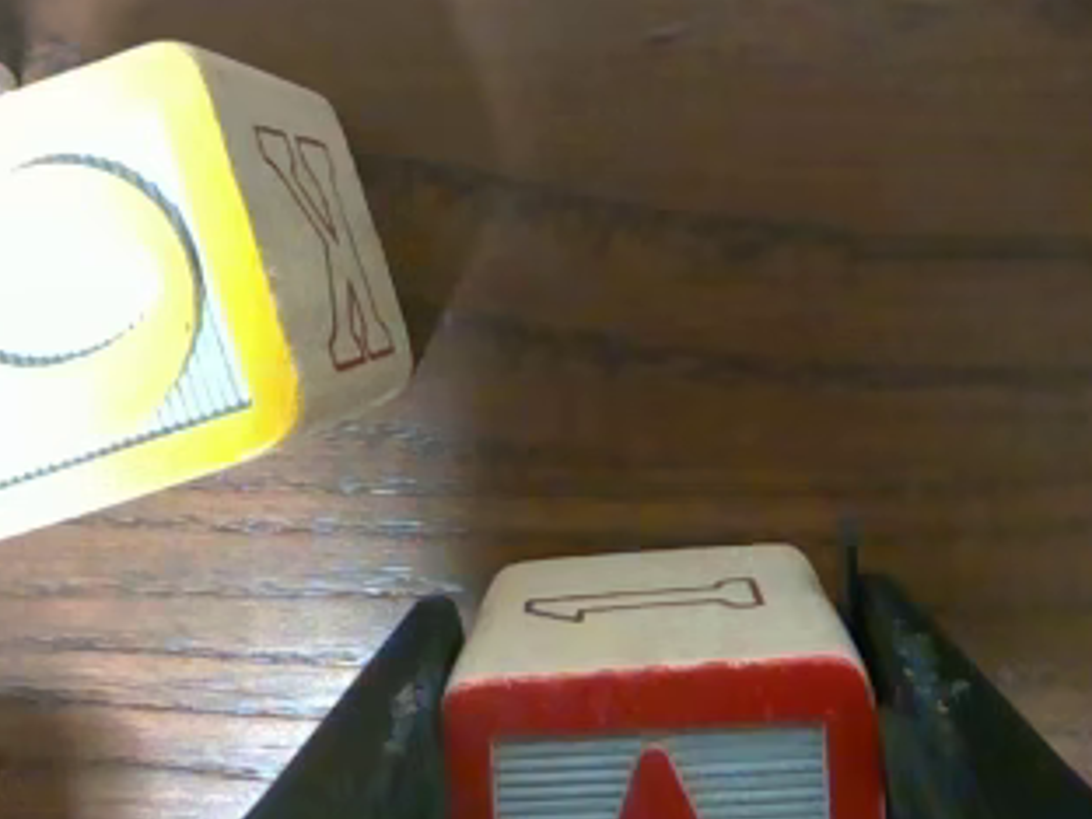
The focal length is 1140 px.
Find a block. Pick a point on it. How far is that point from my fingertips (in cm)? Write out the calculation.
Where the fingertips would meet: pixel (626, 692), depth ≈ 9.5 cm
Block: pixel (106, 232), depth ≈ 8.0 cm
Forward = object depth − fingertip depth = 8.0 − 9.5 = -1.5 cm
Right of the fingertips ≈ -3.7 cm
Down from the fingertips ≈ -3.8 cm
Distance = √(forward² + right² + down²) = √((-1.5)² + (-3.7)² + (-3.8)²) = 5.5 cm
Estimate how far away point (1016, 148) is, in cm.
10.6
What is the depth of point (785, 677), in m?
0.074
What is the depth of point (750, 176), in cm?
10.8
